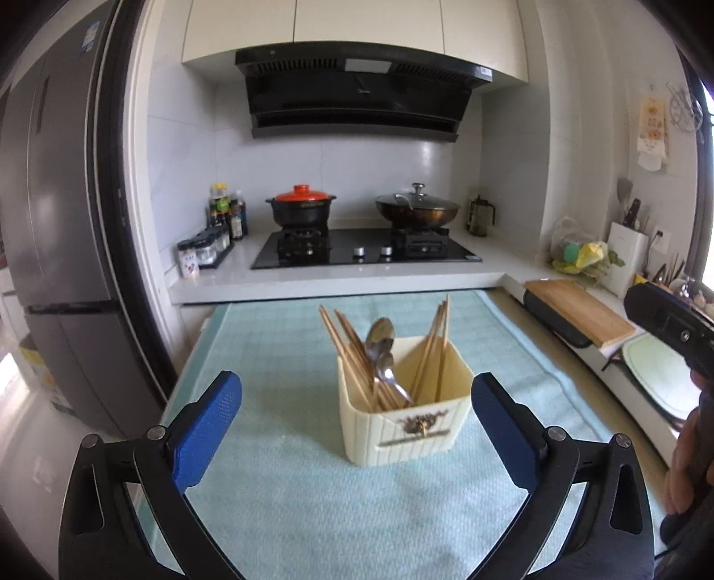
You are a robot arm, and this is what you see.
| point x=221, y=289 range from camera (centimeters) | 68.7 |
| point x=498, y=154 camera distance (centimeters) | 100.1 |
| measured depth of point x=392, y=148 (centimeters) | 110.1 |
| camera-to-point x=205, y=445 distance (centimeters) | 7.4 |
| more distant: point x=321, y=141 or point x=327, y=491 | point x=321, y=141 |
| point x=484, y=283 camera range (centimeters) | 78.3 |
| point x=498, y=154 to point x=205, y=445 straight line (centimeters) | 134.8 |
